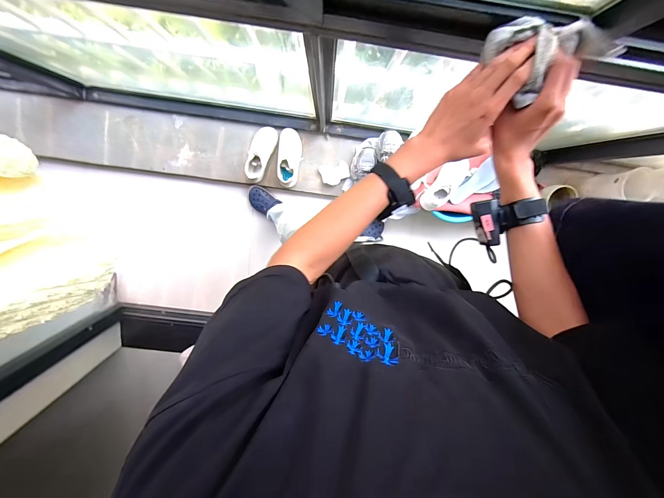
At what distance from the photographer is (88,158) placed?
138.4 cm

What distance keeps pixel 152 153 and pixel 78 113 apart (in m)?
0.32

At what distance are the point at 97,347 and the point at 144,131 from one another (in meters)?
1.11

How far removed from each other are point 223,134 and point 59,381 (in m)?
1.31

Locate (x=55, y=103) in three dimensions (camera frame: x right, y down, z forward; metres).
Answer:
(-1.194, -0.627, 1.245)

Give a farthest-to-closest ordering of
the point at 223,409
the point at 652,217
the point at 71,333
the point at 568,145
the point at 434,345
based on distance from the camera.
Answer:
1. the point at 71,333
2. the point at 568,145
3. the point at 652,217
4. the point at 434,345
5. the point at 223,409

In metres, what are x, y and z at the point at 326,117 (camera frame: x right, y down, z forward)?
(-0.023, -0.545, 1.193)

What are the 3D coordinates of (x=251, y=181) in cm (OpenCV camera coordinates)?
(-36.4, -30.6, 131.0)

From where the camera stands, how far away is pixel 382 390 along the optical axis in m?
0.19

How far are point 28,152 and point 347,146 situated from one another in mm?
1056

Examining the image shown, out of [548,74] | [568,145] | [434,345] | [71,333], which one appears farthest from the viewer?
[71,333]

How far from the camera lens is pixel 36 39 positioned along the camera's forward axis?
0.93 meters

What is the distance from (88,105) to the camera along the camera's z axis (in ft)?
4.11

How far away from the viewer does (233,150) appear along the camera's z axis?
1.35 m

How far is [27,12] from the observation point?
0.76 meters

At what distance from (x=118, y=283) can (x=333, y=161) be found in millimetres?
1337

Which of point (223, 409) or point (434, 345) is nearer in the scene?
point (223, 409)

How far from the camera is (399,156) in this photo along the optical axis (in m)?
0.41

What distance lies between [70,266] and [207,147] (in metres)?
0.98

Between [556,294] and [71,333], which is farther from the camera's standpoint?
[71,333]

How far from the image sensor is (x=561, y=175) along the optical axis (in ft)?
4.51

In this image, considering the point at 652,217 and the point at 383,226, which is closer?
the point at 652,217

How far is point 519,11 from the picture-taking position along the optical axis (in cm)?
35.5
